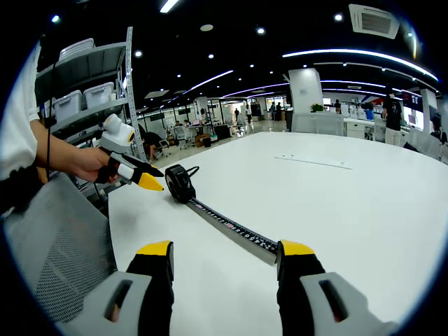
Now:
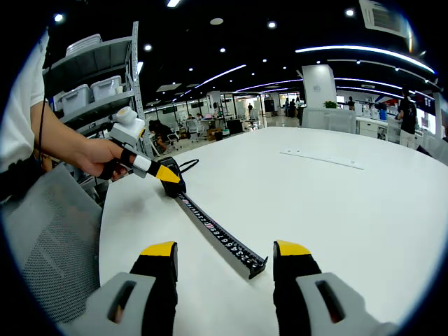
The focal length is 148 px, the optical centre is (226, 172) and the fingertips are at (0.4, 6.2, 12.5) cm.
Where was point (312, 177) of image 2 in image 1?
[307, 178]
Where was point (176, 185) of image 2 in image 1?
[185, 191]
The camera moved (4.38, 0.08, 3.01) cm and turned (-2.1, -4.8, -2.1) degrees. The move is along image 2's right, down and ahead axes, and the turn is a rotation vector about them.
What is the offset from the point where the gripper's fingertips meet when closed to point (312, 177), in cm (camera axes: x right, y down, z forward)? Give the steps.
Match in image 1: (307, 178)
Lens distortion: noticeable, but triangulation still works here
Corrected for the turn = (307, 178) rotated by (2.1, 4.8, 2.1) degrees = (324, 176)
Disparity in x = 324 − 312 = 12 px
Pixels from centre = 324 − 226 = 98 px
Depth = (focal length × move right − pixels from centre × move ahead) / disparity = (148 × 4.38 − 98 × 3.01) / 12 = (648.24 − 294.98) / 12 = 353.26 / 12 = 29.4 cm
Right of the camera ≈ 19.5 cm
Down from the camera ≈ 1.0 cm
Offset = (right, down, depth) − fingertips = (19.5, 1.0, 29.4) − (0.4, 6.2, 12.5) = (19.1, -5.2, 16.9) cm
Between the fingers? no
